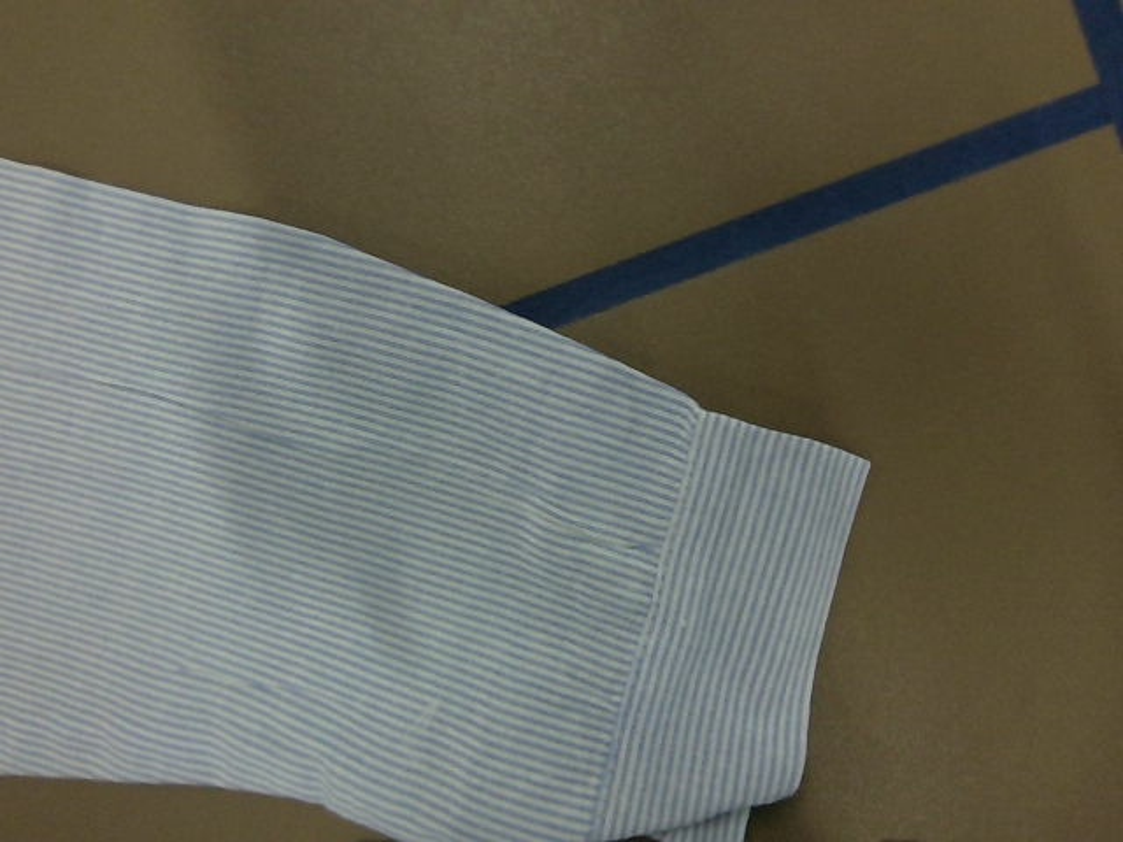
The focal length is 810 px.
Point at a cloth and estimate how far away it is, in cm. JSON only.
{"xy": [364, 548], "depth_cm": 20.4}
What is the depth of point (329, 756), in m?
0.200
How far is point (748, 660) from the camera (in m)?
0.192
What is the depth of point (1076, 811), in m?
0.195
